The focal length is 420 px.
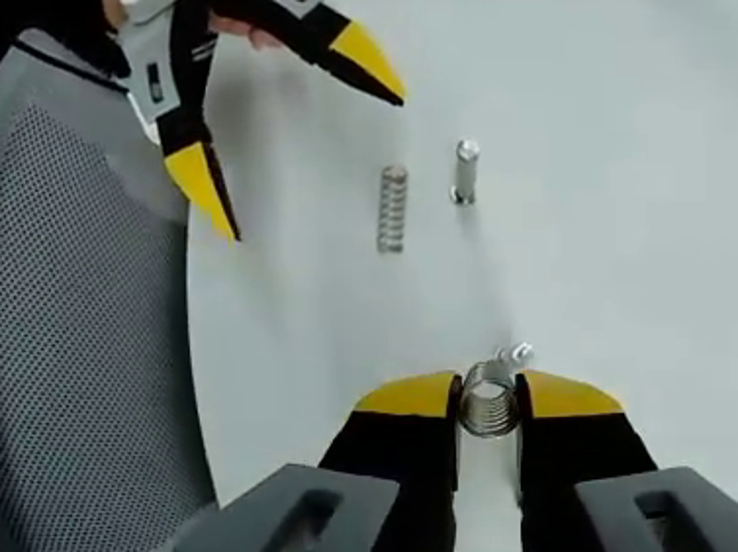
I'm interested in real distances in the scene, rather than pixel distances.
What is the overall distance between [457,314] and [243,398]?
14.2cm

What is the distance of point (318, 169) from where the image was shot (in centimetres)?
27.2

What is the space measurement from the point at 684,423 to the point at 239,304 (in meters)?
0.28

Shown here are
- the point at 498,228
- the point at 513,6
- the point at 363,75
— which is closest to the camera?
the point at 363,75

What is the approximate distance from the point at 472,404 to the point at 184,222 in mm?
261

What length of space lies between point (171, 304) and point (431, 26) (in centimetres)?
29.7

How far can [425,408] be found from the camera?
9.4 cm

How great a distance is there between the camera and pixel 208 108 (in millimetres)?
306

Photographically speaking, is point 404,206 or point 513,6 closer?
point 404,206

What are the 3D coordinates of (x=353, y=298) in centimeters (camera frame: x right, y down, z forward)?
(-1.0, 1.3, 24.6)

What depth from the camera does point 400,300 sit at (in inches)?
9.48

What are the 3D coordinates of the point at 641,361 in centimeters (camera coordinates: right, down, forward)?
(15.5, 5.8, 20.4)

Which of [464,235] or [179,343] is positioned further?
[179,343]

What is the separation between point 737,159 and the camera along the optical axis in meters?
0.21

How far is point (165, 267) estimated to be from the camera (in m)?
0.28

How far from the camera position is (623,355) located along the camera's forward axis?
207 mm

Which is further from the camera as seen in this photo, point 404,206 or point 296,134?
point 296,134

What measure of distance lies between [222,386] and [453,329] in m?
0.15

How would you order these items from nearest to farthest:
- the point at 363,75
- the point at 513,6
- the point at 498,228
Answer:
the point at 363,75 < the point at 498,228 < the point at 513,6

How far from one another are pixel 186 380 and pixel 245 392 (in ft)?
0.22

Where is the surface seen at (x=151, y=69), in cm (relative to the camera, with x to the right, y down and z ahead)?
(-11.7, -9.3, 17.0)

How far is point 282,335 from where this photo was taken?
0.25m

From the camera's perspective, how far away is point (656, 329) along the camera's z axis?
206 mm
